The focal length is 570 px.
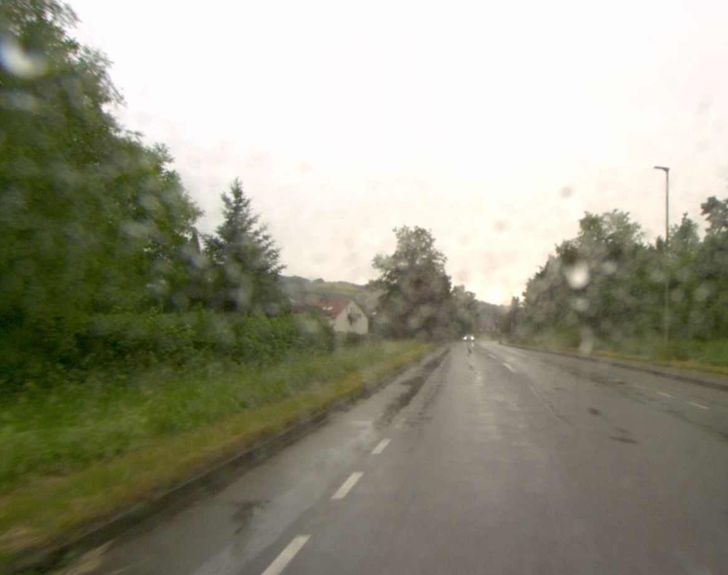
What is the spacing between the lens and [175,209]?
21510 mm

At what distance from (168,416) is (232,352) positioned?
9.92 metres

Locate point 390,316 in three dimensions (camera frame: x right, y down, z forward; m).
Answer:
(3.44, 3.22, 61.64)

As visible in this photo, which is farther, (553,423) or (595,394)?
(595,394)

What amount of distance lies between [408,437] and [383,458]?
1.45 metres

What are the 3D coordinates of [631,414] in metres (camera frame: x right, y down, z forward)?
(4.98, 2.35, 9.55)

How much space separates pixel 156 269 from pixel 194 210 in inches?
94.3

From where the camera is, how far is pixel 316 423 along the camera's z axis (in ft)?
33.7

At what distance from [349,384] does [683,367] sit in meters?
11.5

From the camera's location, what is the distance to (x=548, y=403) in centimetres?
1180

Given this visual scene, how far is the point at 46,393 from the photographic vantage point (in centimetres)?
1187

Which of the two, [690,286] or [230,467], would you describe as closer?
[230,467]

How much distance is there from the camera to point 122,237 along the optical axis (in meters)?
11.3

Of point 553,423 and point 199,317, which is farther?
point 199,317

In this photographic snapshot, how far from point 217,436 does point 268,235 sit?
60.1 ft

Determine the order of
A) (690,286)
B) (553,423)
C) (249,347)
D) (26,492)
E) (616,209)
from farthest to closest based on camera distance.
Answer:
(616,209) → (690,286) → (249,347) → (553,423) → (26,492)

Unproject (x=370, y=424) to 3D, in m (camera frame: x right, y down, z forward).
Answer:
(0.21, 2.52, 10.43)

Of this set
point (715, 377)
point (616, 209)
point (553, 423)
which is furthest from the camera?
point (616, 209)

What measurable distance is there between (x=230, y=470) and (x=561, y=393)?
902cm

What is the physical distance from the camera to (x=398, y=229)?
243ft

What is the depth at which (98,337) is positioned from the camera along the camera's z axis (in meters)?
13.2

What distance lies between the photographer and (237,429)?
8859 millimetres

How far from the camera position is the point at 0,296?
12804 millimetres
